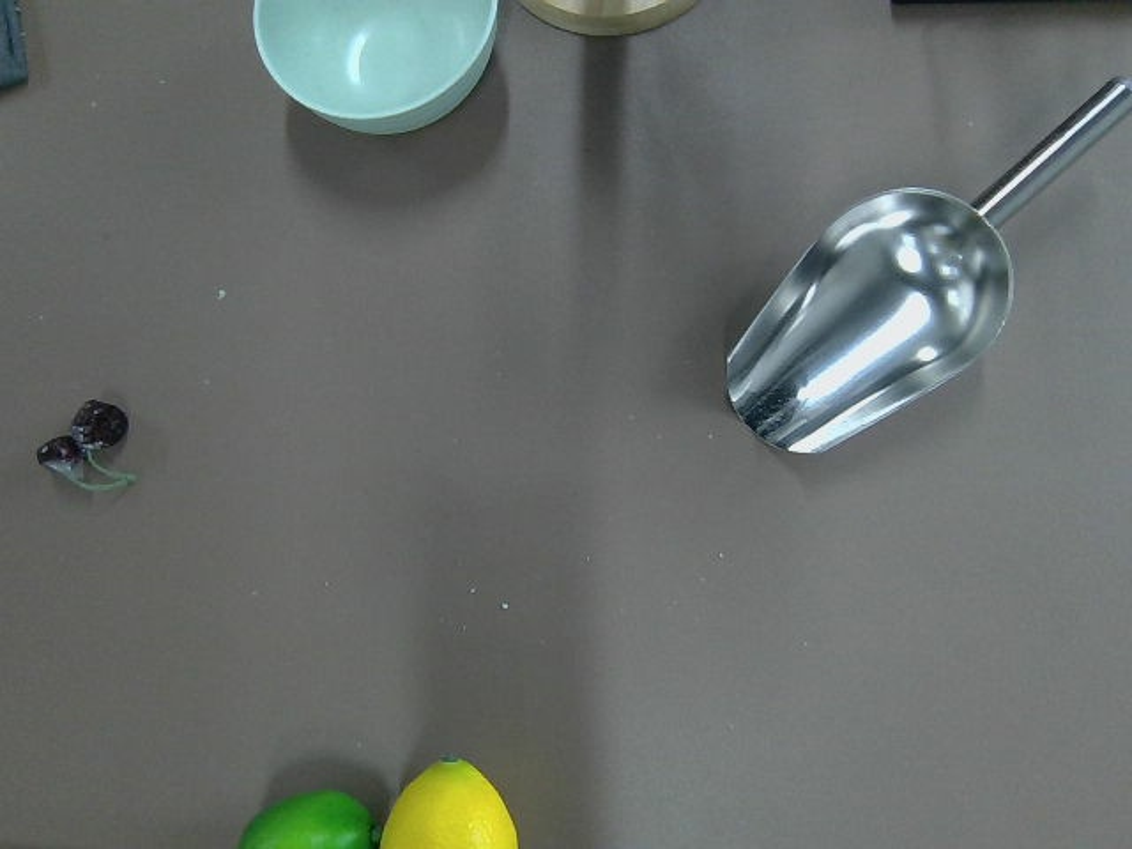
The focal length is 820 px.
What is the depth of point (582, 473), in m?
0.449
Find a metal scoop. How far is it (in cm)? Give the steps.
Pixel: (894, 301)
Edges: (899, 189), (991, 340)
Apparent size = √((991 - 899)² + (340 - 189)²) = 177 px
True size ≈ 8.9 cm
Depth = focal length · true size / apparent size = 820 · 8.9 / 177 = 41.2 cm
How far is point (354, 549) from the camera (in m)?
0.456
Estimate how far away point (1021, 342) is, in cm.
43.6
